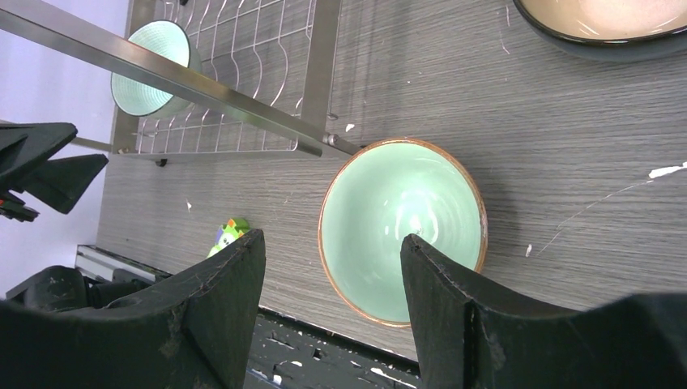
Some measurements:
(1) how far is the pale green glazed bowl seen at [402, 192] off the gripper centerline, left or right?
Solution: My estimate is 0.05 metres to the right.
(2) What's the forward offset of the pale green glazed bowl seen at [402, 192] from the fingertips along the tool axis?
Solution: About 0.09 metres.
